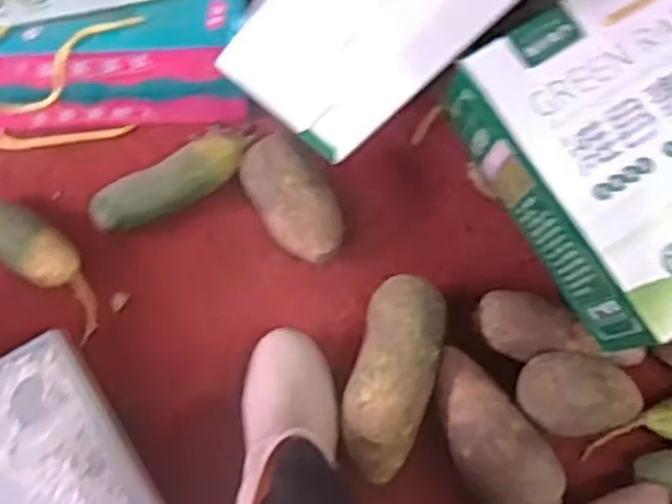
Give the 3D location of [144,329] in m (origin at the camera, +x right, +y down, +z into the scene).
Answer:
(-0.194, 0.078, 0.827)

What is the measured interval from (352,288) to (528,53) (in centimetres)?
30.3

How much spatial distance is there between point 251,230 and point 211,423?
0.198 m

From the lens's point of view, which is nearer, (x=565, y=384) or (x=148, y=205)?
(x=565, y=384)

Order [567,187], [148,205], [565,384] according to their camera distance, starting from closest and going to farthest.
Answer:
[567,187] < [565,384] < [148,205]

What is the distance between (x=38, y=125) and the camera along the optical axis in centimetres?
89.6

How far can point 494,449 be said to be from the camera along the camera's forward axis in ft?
2.456

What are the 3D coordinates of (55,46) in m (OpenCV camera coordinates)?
(-0.273, -0.200, 0.790)

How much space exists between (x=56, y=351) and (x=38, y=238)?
0.148 m

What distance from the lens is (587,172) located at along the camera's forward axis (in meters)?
0.663

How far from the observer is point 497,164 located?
0.732 metres

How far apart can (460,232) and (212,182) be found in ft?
0.892

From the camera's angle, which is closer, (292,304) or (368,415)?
(368,415)

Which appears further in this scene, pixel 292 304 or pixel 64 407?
pixel 292 304

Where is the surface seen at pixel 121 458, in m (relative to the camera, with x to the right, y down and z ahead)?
(-0.180, 0.173, 0.687)

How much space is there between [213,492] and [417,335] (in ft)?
0.825

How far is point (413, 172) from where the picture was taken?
0.906 meters

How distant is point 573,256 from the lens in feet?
2.310

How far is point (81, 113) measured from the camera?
0.883 metres

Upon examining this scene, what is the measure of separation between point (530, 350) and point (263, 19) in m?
0.398

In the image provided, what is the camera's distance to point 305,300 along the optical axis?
846 millimetres

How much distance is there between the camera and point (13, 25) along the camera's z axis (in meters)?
0.786

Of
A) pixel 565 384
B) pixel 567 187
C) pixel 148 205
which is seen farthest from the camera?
pixel 148 205
